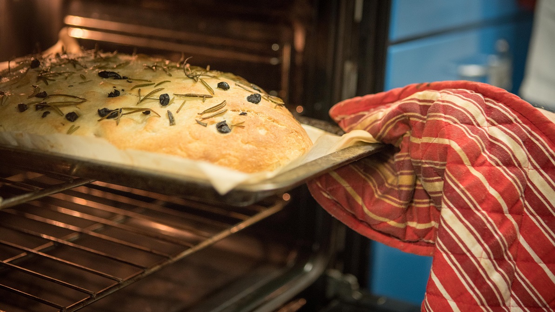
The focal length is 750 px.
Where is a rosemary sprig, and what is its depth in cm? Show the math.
Location: (63, 95)
Edges: (46, 95), (86, 99)
Span in the image = √((86 − 46)² + (99 − 95)²) = 40 px
Real span ≈ 2.9 cm
Depth = focal length × real span / span in the image = 750 × 2.9 / 40 = 54.4 cm
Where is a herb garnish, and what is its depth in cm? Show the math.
Location: (195, 95)
Edges: (174, 94), (213, 96)
Span in the image = √((213 − 174)² + (96 − 94)²) = 39 px
Real span ≈ 2.9 cm
Depth = focal length × real span / span in the image = 750 × 2.9 / 39 = 55.8 cm
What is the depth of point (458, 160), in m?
0.51
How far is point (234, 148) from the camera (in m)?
0.50
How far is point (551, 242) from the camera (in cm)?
50.9
